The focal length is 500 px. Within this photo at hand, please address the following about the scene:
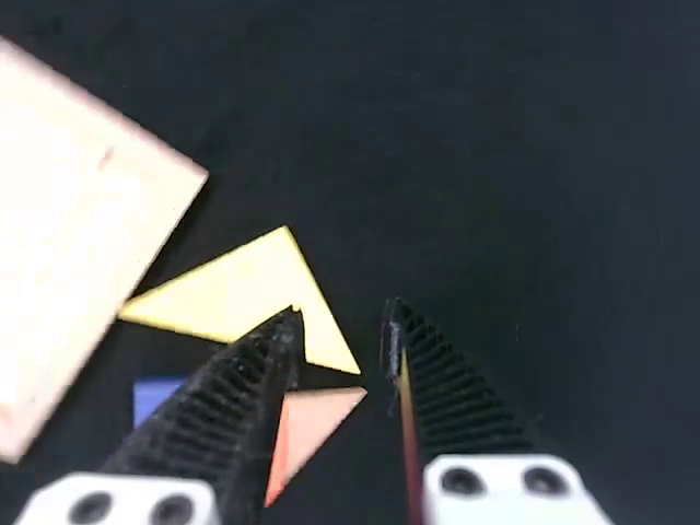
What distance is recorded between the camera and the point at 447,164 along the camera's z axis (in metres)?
0.227

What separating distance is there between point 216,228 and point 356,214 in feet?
0.193

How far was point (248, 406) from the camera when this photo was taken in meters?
0.097

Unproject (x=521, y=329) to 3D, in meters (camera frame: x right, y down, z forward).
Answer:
(0.086, 0.036, 0.241)

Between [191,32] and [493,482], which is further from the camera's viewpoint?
[191,32]

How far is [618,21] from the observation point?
25.6cm

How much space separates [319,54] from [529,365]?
6.86 inches

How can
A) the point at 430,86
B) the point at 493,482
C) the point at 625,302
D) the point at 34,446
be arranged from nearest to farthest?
1. the point at 493,482
2. the point at 34,446
3. the point at 430,86
4. the point at 625,302

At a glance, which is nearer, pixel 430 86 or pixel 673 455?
pixel 430 86

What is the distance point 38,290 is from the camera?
177mm

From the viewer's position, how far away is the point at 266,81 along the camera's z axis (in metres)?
0.202

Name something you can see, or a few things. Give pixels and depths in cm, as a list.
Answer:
- yellow triangle [236, 296]: 19.8 cm

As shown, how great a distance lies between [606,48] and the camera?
0.831 feet

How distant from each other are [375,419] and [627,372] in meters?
0.142

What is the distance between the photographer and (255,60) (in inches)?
7.88

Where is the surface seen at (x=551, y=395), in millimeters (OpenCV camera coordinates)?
(103, 69, 247)

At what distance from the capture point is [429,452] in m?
0.085
